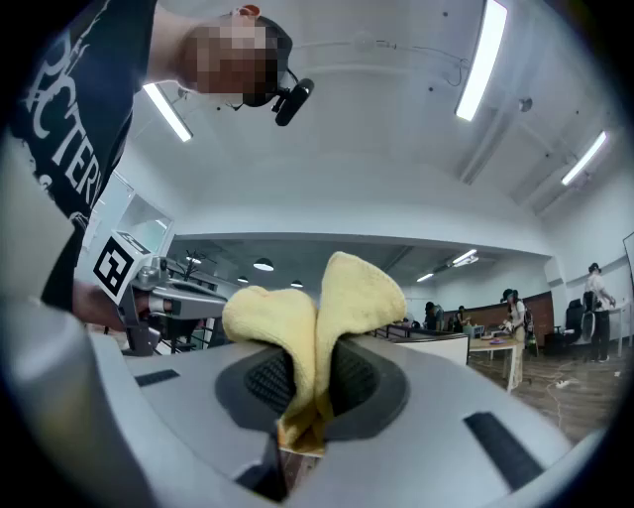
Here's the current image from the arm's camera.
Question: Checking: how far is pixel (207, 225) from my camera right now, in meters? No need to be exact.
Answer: Somewhere near 2.12 m.

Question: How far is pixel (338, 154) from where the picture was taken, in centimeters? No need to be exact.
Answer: About 226 cm.

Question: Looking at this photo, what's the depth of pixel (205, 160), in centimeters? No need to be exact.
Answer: Pixel (205, 160) sits about 236 cm away.

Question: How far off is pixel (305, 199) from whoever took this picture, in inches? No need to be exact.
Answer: The depth is 80 in.

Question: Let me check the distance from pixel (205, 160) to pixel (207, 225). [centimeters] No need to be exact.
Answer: About 156 cm.

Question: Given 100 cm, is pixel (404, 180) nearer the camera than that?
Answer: No.

